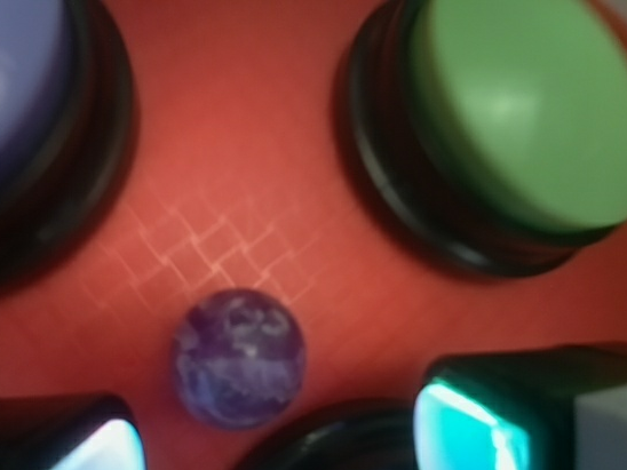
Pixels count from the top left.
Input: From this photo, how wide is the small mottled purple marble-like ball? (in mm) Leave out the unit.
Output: 23
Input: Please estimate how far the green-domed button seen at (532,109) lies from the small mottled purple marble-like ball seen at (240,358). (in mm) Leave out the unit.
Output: 75
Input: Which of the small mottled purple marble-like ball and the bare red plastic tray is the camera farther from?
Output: bare red plastic tray
